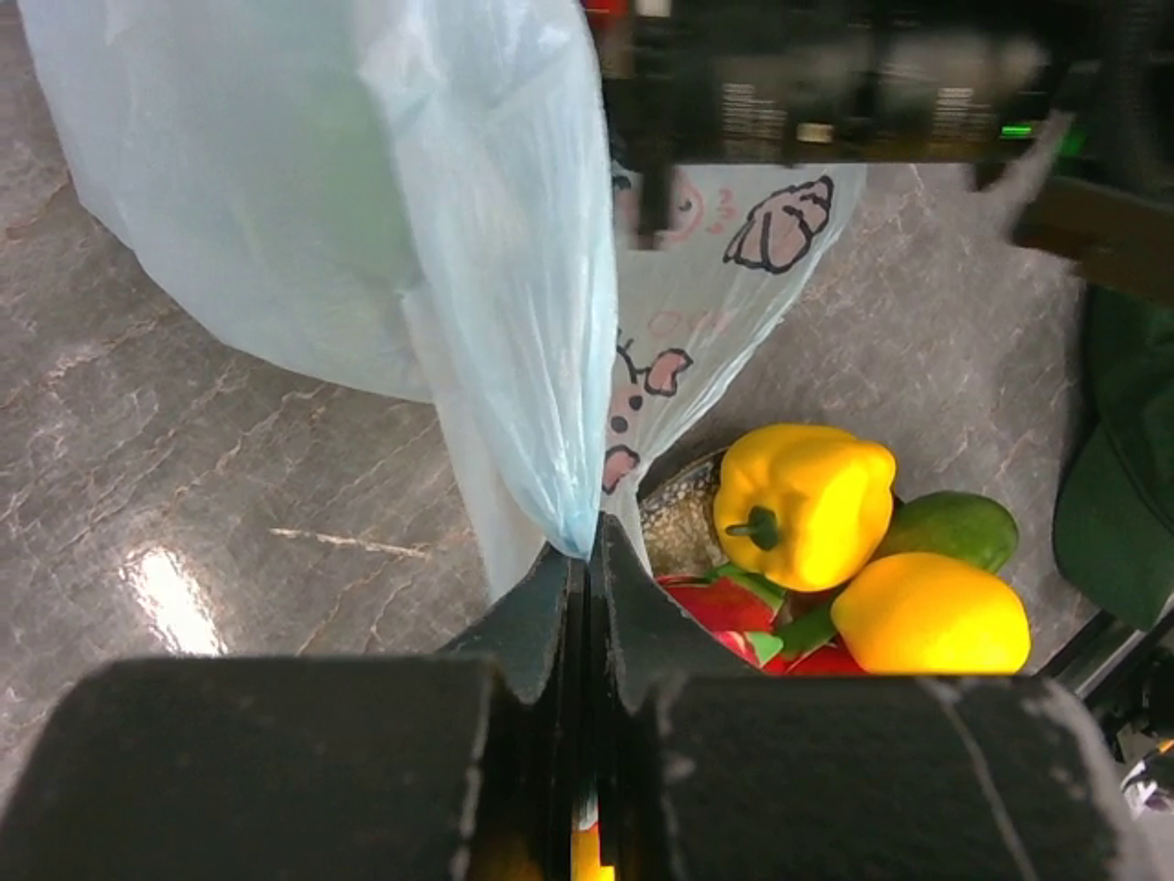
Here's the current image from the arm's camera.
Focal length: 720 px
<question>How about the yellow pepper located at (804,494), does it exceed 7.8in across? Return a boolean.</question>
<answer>False</answer>
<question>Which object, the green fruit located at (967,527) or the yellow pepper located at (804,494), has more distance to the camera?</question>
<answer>green fruit</answer>
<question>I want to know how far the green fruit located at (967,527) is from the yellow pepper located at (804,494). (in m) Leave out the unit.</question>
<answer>0.123</answer>
